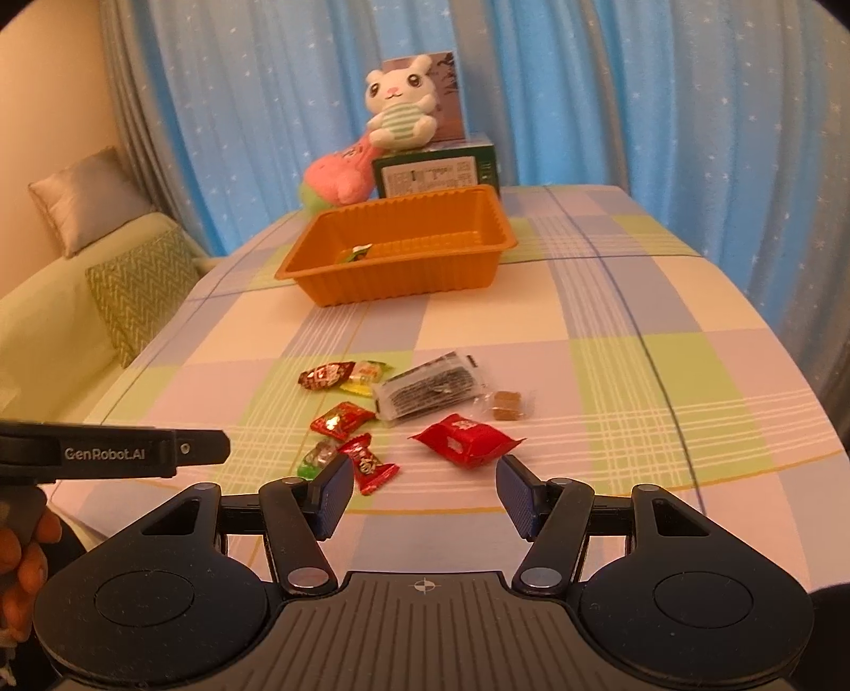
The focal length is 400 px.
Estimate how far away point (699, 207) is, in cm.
70.5
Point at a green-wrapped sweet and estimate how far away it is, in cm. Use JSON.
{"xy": [315, 456], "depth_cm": 27.2}
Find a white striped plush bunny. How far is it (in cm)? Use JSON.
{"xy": [401, 104], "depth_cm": 55.8}
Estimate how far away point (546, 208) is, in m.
0.646
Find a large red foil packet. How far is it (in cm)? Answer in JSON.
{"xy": [468, 441], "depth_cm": 24.3}
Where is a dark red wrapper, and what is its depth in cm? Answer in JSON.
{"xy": [325, 376], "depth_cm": 34.5}
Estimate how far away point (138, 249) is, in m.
1.080
